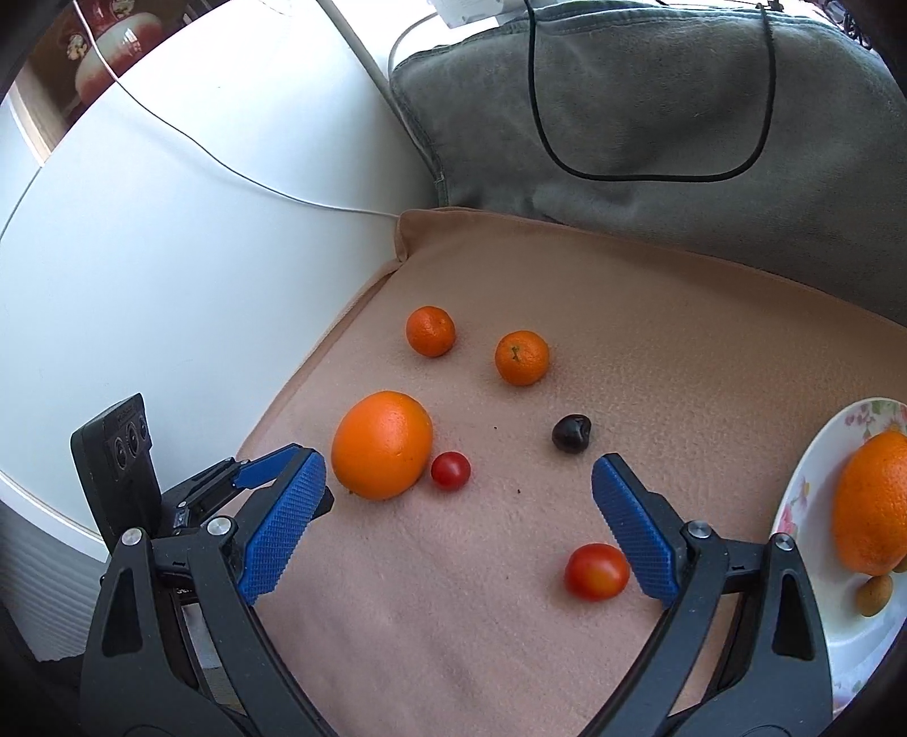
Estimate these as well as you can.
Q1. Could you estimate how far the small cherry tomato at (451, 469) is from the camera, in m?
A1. 0.208 meters.

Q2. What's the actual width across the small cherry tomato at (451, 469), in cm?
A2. 2.6 centimeters.

